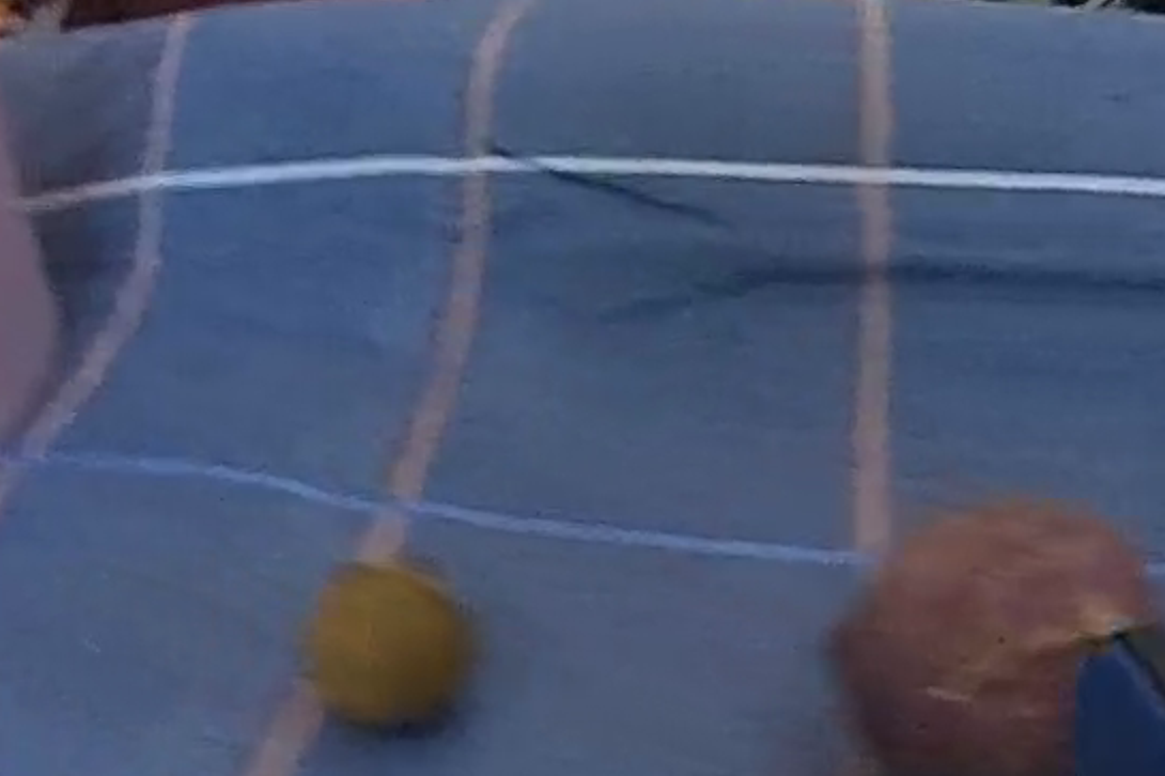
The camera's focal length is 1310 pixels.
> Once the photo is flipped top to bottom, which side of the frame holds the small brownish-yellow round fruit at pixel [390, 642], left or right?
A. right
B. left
B
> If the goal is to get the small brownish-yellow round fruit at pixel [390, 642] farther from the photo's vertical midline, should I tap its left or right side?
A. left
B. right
B
